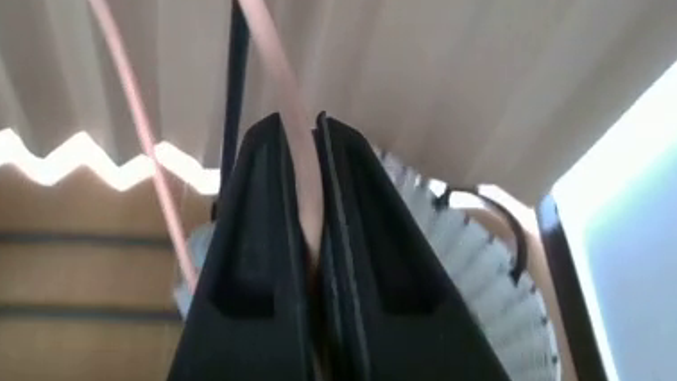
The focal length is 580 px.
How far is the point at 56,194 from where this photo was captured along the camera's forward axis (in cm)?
113.1

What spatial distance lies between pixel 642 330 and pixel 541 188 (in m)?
0.350

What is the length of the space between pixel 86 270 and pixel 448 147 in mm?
792

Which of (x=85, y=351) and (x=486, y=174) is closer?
(x=85, y=351)

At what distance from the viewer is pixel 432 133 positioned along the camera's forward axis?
1258 millimetres

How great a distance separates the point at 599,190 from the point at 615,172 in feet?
0.168

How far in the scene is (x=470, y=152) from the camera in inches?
52.17

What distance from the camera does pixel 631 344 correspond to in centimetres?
109.1

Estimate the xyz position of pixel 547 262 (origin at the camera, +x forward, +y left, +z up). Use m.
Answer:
(1.266, -0.420, -0.144)

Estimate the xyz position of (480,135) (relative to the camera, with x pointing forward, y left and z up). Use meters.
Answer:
(1.269, -0.293, 0.118)

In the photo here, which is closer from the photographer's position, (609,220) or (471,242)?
(471,242)

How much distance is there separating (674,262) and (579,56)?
1.226ft

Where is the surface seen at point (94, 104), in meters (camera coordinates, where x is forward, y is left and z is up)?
(1.129, 0.498, 0.175)

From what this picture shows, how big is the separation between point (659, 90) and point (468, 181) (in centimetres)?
46.8

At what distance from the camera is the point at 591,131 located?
114.7 cm

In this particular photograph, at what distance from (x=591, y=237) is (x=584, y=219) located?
0.039 meters

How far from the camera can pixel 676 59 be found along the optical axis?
99.1 centimetres

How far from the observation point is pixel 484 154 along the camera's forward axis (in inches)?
52.33

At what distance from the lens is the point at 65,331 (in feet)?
3.324

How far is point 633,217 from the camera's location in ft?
3.563

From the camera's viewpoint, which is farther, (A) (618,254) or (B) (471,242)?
(A) (618,254)
